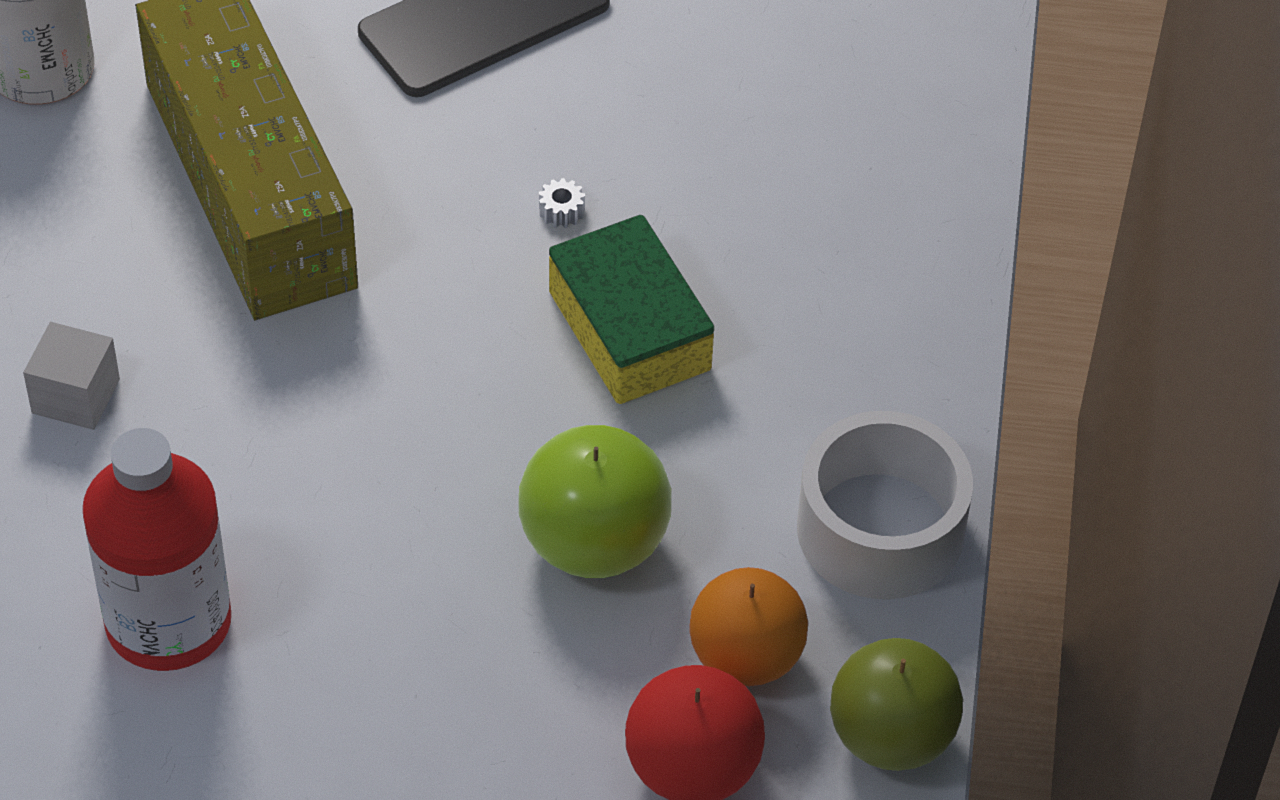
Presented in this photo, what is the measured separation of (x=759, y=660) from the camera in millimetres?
1737

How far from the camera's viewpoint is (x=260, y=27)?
6.430 feet

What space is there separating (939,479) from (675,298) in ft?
0.60

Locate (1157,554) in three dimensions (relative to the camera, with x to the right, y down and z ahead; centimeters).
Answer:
(30.3, 9.0, 193.4)

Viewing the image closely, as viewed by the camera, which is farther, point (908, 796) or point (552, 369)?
point (552, 369)

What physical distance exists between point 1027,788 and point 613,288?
0.81 meters

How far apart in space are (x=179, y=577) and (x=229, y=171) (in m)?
0.29

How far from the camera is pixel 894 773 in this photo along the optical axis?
1.75 meters

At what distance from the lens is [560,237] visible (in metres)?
1.96

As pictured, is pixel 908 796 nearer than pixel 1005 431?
Yes

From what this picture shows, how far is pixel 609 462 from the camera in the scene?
69.60 inches

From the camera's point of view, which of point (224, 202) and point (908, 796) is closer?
point (908, 796)

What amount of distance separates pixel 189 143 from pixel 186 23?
7.6 cm

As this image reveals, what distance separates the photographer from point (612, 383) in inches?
74.00

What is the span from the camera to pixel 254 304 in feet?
6.25

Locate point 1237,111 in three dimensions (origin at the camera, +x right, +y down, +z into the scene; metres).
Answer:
(0.324, -0.156, 1.792)

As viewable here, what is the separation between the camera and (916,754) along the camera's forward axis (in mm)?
1709

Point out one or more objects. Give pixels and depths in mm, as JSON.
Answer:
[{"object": "bottle", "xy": [157, 554], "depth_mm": 1689}, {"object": "box", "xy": [249, 152], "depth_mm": 1900}]
